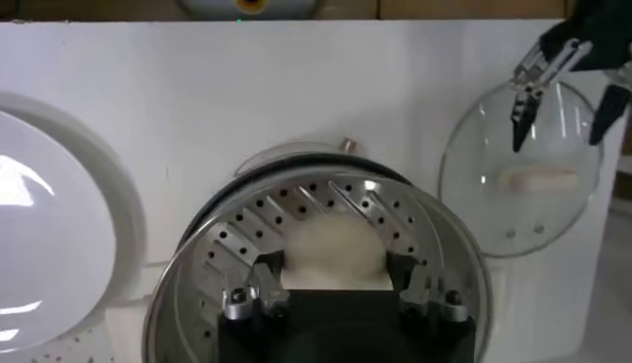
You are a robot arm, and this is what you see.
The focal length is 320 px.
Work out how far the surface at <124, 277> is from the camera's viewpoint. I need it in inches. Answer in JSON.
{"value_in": 17.4}
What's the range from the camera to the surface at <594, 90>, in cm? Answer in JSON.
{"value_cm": 49.5}
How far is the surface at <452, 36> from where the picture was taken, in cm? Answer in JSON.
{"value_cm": 44.1}
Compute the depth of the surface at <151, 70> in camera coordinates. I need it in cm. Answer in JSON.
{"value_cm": 38.7}
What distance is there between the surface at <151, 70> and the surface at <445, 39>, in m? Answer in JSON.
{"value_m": 0.384}
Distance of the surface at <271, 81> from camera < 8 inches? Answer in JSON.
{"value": false}
